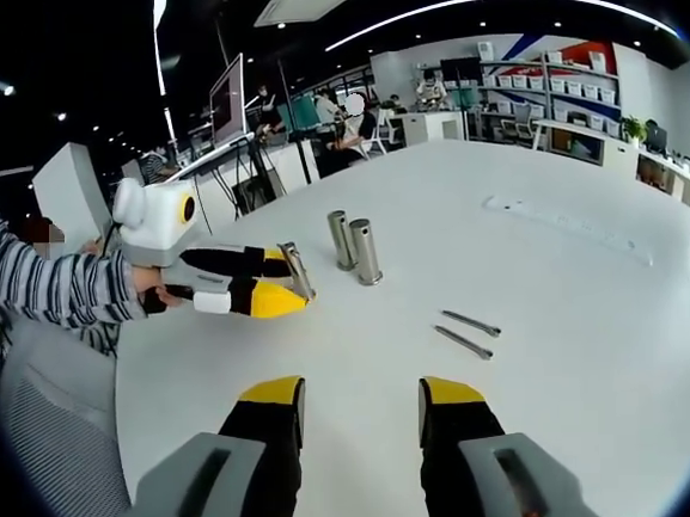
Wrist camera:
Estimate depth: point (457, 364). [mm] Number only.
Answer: 156
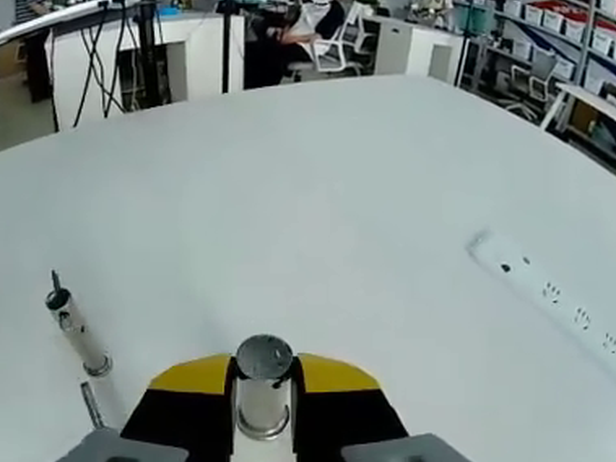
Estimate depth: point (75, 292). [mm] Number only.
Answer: 194
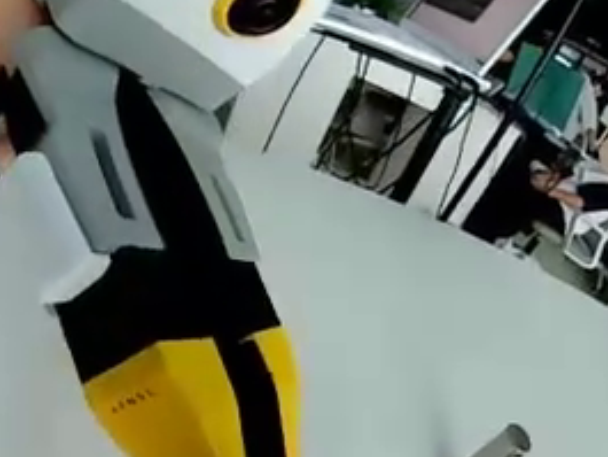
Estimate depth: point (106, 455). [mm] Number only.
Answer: 193
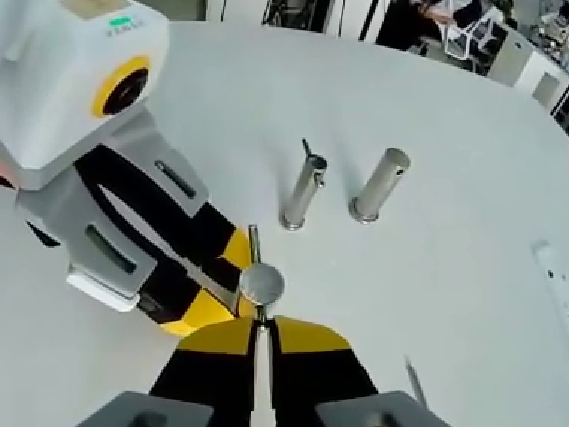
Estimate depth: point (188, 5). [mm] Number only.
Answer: 2317
